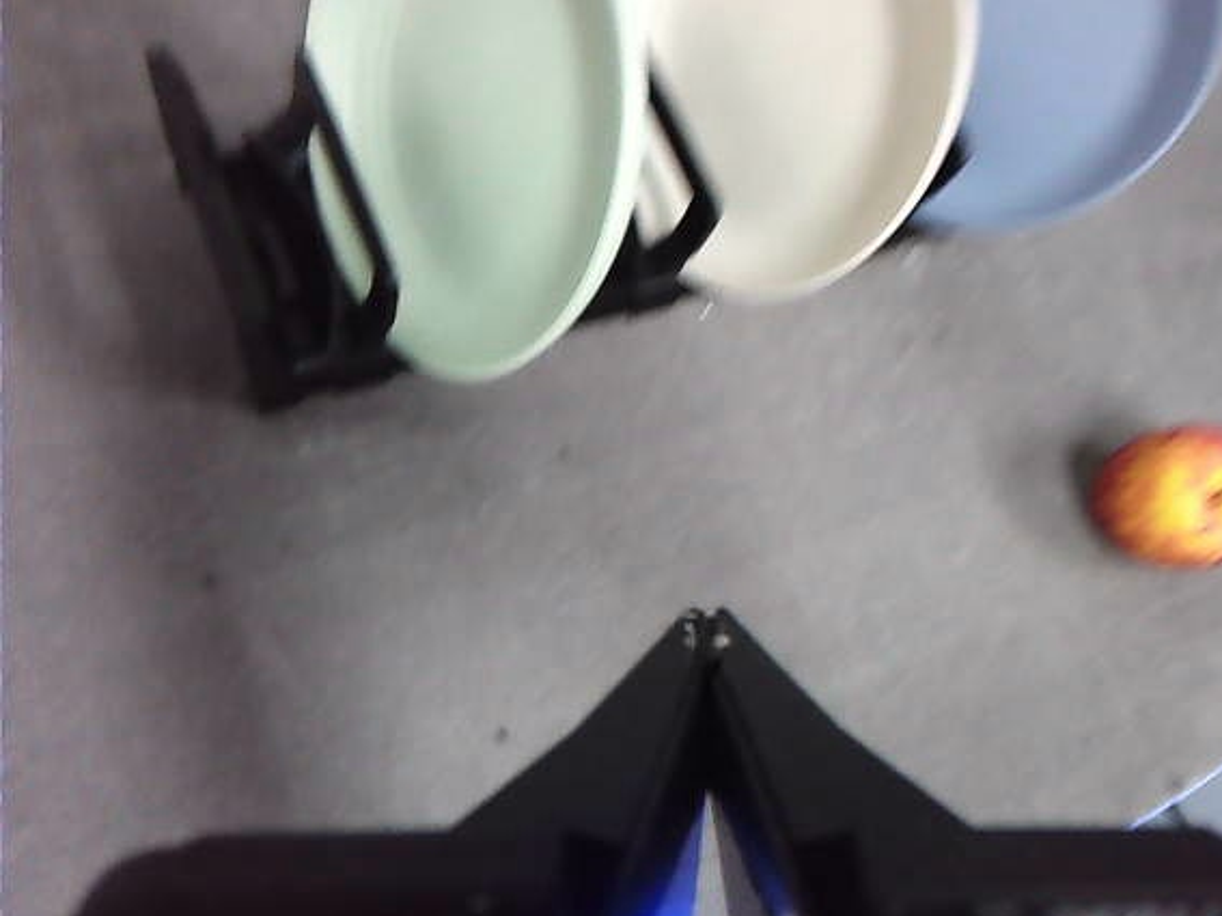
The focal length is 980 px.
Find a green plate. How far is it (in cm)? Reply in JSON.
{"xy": [470, 139], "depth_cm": 37.8}
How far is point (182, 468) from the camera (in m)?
0.384
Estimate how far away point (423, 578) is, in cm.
39.7
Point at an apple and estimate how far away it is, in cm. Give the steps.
Pixel: (1184, 496)
Edges: (1179, 427), (1179, 567)
Span in the image = 567 - 427 = 140 px
Actual span ~ 6.7 cm
Depth = focal length * actual span / span in the image = 980 * 6.7 / 140 = 46.9 cm
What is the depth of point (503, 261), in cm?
37.4
